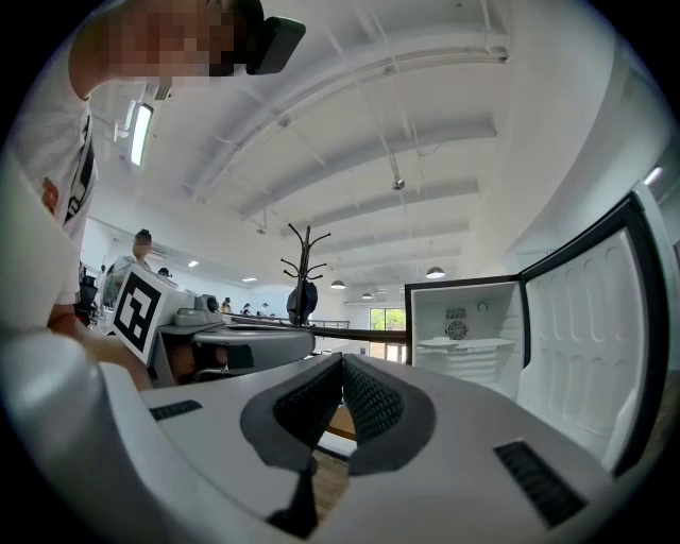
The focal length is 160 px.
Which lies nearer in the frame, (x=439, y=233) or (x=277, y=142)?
(x=277, y=142)

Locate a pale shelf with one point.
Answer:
[458,345]

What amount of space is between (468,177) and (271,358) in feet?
16.602

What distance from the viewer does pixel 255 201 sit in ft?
14.160

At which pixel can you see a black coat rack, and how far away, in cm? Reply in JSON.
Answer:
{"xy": [301, 287], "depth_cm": 135.4}

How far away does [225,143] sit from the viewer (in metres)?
2.358

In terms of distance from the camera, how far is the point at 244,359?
13.7 cm

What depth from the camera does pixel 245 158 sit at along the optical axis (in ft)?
9.538

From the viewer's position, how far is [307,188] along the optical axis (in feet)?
13.223

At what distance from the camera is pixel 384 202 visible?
14.745 feet

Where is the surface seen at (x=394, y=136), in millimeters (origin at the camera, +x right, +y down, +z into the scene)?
(1029, -2763, 2523)

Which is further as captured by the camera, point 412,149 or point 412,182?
point 412,182

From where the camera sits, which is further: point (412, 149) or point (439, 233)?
point (439, 233)

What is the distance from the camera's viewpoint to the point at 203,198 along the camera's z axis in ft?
12.284

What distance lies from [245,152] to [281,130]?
1075 millimetres

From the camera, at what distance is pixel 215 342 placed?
0.126m

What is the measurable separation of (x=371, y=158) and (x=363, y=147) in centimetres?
33.4

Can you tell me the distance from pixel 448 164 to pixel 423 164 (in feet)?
2.032

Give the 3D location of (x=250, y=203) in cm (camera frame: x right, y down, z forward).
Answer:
(-292.9, -225.0, 438.5)
